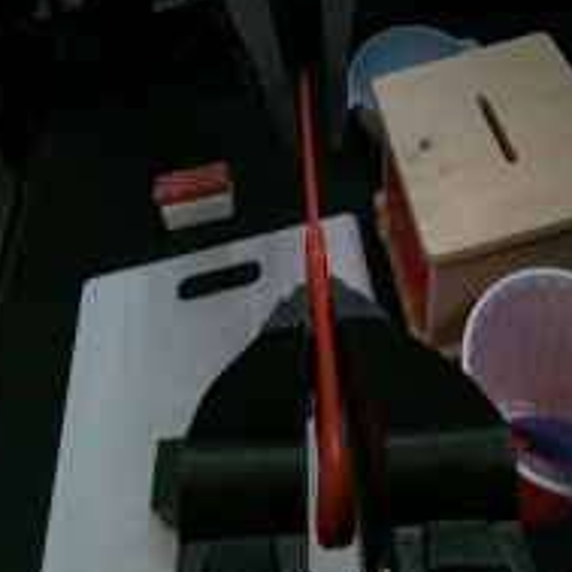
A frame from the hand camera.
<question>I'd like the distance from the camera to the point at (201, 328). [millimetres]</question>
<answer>The camera is 427 mm from the point at (201, 328).</answer>
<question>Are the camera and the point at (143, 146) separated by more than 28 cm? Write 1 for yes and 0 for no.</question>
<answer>1</answer>
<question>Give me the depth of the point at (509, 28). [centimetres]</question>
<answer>The depth is 57.1 cm.</answer>
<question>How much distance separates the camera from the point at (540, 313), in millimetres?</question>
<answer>Looks like 280 mm.</answer>
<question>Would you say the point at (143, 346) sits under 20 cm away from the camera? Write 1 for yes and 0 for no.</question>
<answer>0</answer>
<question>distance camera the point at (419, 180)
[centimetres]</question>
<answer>31.5 cm.</answer>
